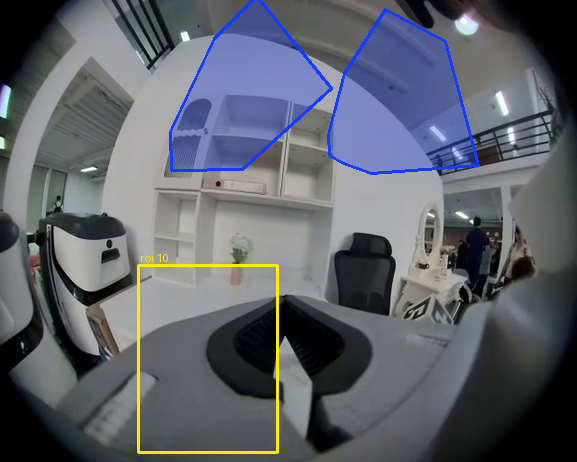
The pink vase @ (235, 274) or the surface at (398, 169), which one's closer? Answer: pink vase @ (235, 274)
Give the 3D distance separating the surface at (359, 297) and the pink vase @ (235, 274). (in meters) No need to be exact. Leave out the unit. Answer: 0.86
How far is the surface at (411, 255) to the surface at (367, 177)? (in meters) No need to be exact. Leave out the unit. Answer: 1.02
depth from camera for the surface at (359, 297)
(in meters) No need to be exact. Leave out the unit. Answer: 0.86
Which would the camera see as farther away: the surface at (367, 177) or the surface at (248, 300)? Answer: surface at (367, 177)
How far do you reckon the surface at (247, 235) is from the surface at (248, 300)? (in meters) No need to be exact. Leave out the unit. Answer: 0.43
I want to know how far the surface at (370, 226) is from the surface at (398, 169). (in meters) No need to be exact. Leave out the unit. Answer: 0.73
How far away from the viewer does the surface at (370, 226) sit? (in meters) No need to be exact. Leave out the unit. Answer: 1.04
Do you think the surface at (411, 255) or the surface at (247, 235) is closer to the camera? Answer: surface at (247, 235)
